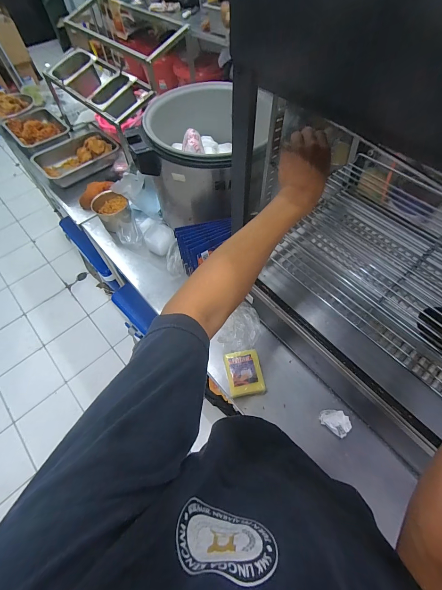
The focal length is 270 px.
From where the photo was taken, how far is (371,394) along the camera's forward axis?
0.521 meters

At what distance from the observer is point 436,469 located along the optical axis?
29.9cm

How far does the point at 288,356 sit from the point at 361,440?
0.766ft

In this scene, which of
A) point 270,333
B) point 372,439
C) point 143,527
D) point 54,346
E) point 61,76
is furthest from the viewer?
point 54,346

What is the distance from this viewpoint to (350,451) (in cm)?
57.9

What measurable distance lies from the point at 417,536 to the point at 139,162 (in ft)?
2.705

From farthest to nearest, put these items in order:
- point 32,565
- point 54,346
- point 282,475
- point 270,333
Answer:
point 54,346 → point 270,333 → point 282,475 → point 32,565

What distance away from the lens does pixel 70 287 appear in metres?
1.830

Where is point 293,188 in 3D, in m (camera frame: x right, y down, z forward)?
(0.110, -0.161, 0.408)

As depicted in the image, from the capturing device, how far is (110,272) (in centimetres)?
127.8

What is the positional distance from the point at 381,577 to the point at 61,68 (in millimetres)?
1640

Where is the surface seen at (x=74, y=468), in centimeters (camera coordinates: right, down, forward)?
(-8.2, 9.7, 15.1)

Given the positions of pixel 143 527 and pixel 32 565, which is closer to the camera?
pixel 32 565

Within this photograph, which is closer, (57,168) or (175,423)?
(175,423)

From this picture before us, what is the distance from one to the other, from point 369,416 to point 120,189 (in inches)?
35.53

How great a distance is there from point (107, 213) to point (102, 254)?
0.323 metres

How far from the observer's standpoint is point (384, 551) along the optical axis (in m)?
0.294

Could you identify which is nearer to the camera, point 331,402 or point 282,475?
point 282,475

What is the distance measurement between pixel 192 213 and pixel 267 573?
747mm

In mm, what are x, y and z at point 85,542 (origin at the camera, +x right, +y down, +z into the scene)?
(-64, 116, 127)

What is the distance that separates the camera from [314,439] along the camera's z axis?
1.976ft

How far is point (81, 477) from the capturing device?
14.7 cm

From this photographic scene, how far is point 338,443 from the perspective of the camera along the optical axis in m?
0.592
